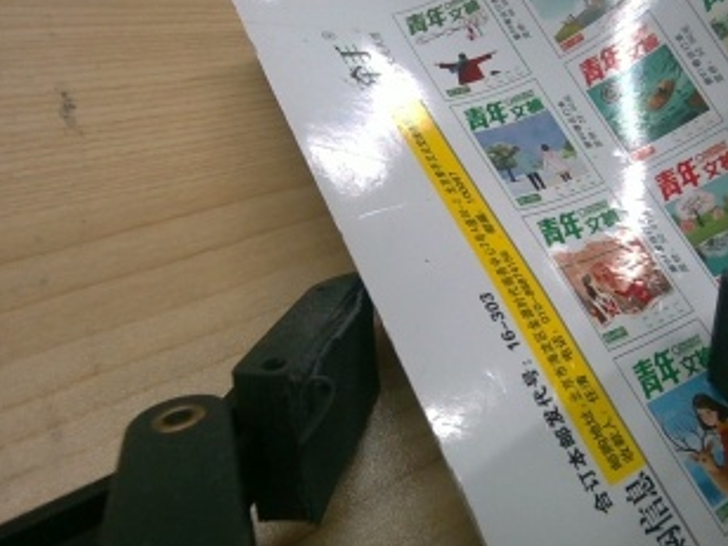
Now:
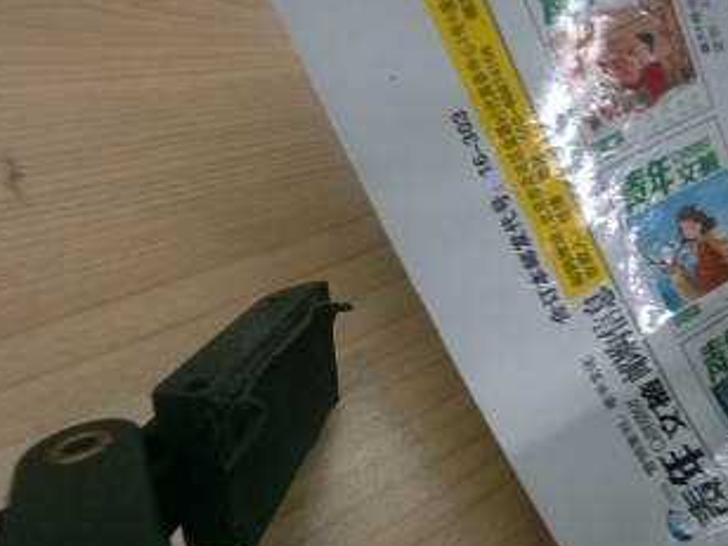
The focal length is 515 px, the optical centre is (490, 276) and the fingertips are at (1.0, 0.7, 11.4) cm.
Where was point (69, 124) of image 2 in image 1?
[118, 62]
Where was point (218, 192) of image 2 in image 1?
[255, 130]
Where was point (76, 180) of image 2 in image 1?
[124, 113]
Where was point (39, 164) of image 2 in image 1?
[89, 97]
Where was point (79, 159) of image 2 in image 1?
[126, 94]
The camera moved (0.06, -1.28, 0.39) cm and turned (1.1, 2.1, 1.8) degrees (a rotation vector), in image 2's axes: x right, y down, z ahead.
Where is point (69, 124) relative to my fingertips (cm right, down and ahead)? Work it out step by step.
Same point in image 1: (118, 62)
Lens distortion: small
With the camera's turn undone = (118, 62) rotated by (-1.1, -2.1, -1.8) degrees = (85, 80)
Parallax in y = 80 - 124 = -44 px
Pixels from centre = 80 - 276 = -196 px
Depth = (focal length * move down - pixels from centre * move ahead) / parallax = (515 * (-1.28) - (-196) * 0.39) / (-44) = (-659.2 - (-76.44)) / (-44) = -582.76 / (-44) = 13.2 cm
Right of the camera ≈ -10.9 cm
Down from the camera ≈ -4.0 cm
Offset = (right, down, depth) - fingertips = (-10.9, -4.0, 13.2) - (1.0, 0.7, 11.4) = (-11.9, -4.7, 1.8) cm
Would the fingertips close on that exact spot? no
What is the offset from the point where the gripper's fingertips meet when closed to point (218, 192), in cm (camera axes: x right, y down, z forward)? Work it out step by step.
Same point in image 1: (255, 130)
Lens distortion: small
With the camera's turn undone = (255, 130) rotated by (-1.1, -2.1, -1.8) degrees = (229, 146)
Parallax in y = 146 - 192 = -46 px
Pixels from centre = 146 - 276 = -130 px
Depth = (focal length * move down - pixels from centre * move ahead) / parallax = (515 * (-1.28) - (-130) * 0.39) / (-46) = (-659.2 - (-50.7)) / (-46) = -608.5 / (-46) = 13.2 cm
Right of the camera = (x - centre x) * depth / focal length = (218 - 490) * 13.2 / 515 = -7.0 cm
Down from the camera = (y - centre y) * depth / focal length = (192 - 276) * 13.2 / 515 = -2.2 cm
Offset = (right, down, depth) - fingertips = (-7.0, -2.2, 13.2) - (1.0, 0.7, 11.4) = (-8.0, -2.9, 1.8) cm
Would the fingertips close on that exact spot? no
